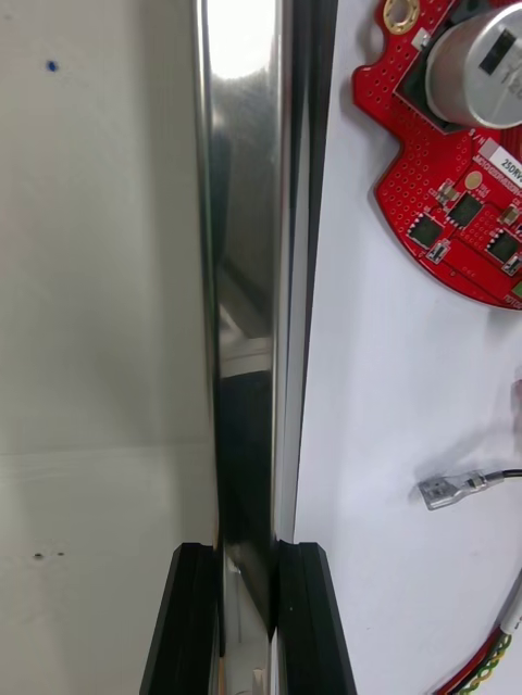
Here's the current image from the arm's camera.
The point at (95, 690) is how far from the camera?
17.5 cm
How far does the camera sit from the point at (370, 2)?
10.3 cm
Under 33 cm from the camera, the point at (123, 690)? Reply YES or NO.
YES
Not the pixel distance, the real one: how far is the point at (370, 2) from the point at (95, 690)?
25.5 cm
